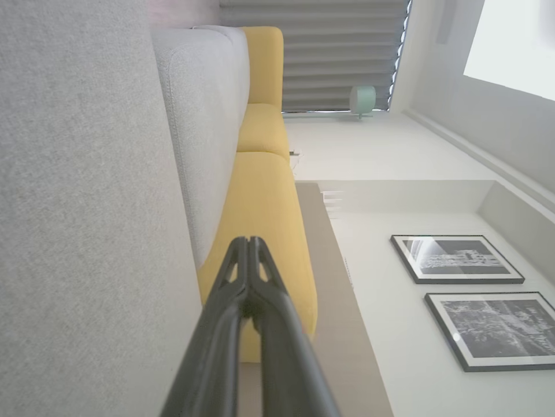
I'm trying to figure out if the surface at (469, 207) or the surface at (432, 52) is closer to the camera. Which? the surface at (469, 207)
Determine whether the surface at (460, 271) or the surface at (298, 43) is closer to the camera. the surface at (460, 271)
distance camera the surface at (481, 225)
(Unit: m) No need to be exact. about 2.2 meters
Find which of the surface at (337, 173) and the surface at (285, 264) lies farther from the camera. the surface at (337, 173)
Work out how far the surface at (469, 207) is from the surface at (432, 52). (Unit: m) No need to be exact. about 2.1 meters
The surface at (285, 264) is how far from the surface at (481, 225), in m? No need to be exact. about 2.0 meters
